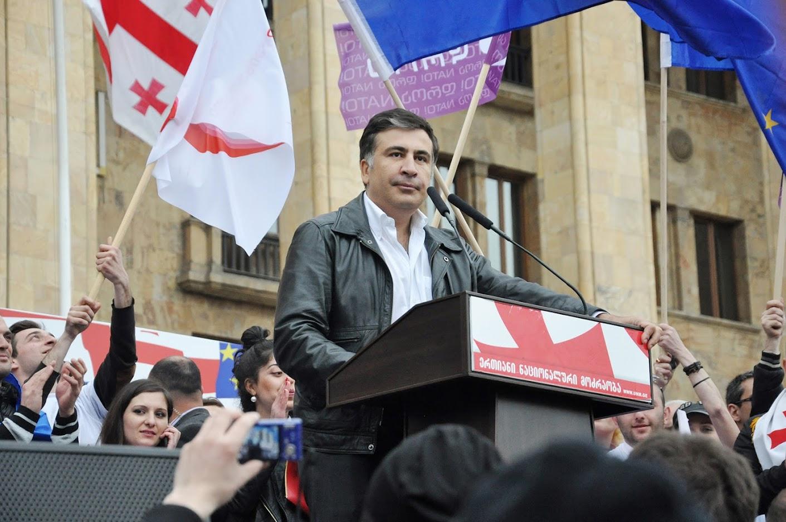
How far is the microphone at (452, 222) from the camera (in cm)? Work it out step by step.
Opposite edges: (429, 186), (472, 260)
Physical span across the line of sight ≈ 30.2 cm
Span in pixels = √((472 - 429)² + (260 - 186)²) = 86 px
Focal length ≈ 2690 px
Depth = focal length · physical span / span in pixels = 2690 · 30.2 / 86 = 944.6 cm
